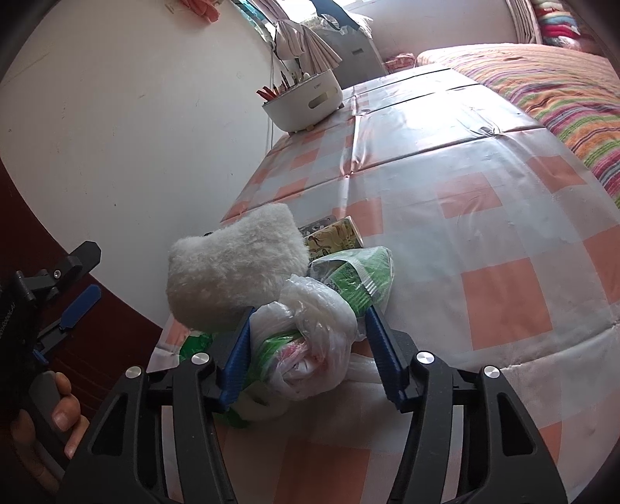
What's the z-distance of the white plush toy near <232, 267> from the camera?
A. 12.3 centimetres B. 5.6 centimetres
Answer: A
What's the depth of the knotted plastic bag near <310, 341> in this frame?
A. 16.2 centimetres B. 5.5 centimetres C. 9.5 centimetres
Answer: C
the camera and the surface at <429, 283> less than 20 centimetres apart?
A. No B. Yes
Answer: B
